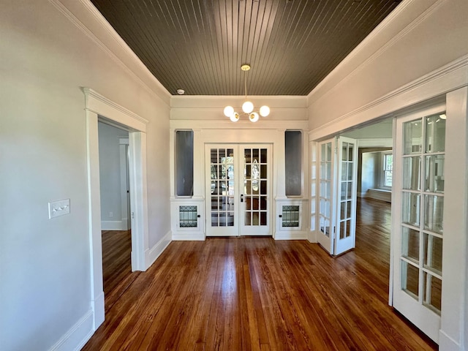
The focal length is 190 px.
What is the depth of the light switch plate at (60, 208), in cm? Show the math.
Edges: (48, 208), (70, 208)
Actual size ≈ 16.9 cm
Size in pixels = 70 - 48 = 22 px
Depth = focal length × actual size / size in pixels = 190 × 16.9 / 22 = 146.0 cm
